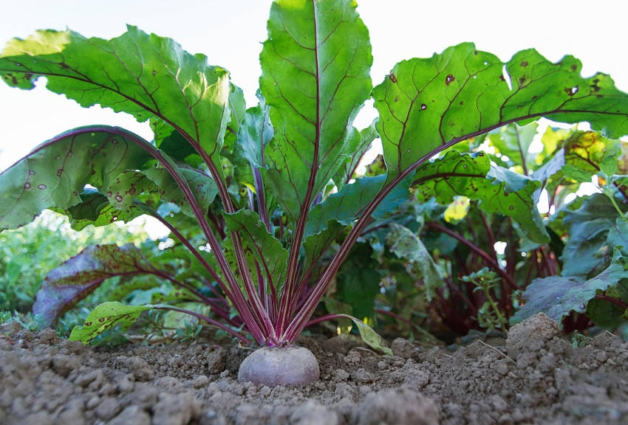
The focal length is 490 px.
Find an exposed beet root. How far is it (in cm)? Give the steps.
Location: (280, 367)
Opposite edges: (239, 369), (318, 365)
Size in the image = sqrt((318 - 239)^2 + (369 - 365)^2) = 79 px
Real size ≈ 6.6 cm
Distance from the camera = focal length * real size / size in the image = 490 * 6.6 / 79 = 40.9 cm
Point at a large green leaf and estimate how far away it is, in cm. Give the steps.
Location: (483, 189)
Opposite edges: (421, 167), (538, 211)
Size in the image = sqrt((538 - 421)^2 + (211 - 167)^2) = 125 px
Real size ≈ 13.7 cm
Distance from the camera = focal length * real size / size in the image = 490 * 13.7 / 125 = 53.7 cm
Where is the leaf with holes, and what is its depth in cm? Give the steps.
Location: (106, 319)
Opposite edges: (69, 336), (151, 305)
Size in the image = sqrt((151 - 69)^2 + (336 - 305)^2) = 88 px
Real size ≈ 8.2 cm
Distance from the camera = focal length * real size / size in the image = 490 * 8.2 / 88 = 45.7 cm
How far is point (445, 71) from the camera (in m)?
0.45
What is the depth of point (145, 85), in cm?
43.6
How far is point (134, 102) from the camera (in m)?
0.46
